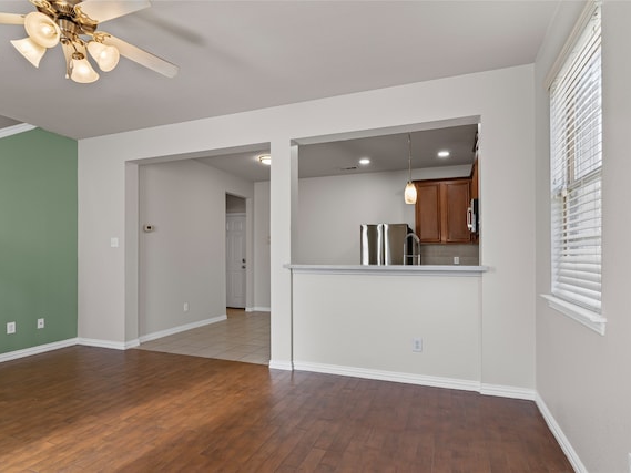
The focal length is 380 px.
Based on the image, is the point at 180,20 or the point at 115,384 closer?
the point at 180,20

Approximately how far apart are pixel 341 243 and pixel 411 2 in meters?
4.97

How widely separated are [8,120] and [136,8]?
129 inches

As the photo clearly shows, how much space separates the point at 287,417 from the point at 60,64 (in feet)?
10.1

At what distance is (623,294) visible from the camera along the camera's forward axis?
141cm

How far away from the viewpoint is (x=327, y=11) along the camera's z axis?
225 centimetres

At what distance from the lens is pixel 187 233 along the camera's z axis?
575 cm

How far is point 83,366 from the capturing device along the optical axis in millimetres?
3829

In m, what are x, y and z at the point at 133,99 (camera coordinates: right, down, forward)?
(-1.68, -1.27, 3.51)

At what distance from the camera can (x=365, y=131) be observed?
3446 millimetres

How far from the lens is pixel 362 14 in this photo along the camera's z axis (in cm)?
229

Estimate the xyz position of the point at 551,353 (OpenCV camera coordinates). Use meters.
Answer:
(1.50, 0.75, 2.40)

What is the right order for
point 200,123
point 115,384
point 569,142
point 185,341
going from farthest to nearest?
1. point 185,341
2. point 200,123
3. point 115,384
4. point 569,142

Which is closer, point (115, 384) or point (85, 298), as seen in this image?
point (115, 384)

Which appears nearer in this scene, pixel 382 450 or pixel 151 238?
pixel 382 450

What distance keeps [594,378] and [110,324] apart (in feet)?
15.6

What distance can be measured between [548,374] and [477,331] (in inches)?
25.2

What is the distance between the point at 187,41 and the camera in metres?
2.56

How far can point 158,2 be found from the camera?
7.01 feet

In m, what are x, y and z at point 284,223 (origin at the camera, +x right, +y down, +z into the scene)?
(-0.31, -0.13, 3.75)

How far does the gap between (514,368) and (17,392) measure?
13.1 feet

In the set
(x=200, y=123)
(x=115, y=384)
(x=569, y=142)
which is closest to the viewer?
(x=569, y=142)

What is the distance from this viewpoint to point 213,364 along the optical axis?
3856 millimetres
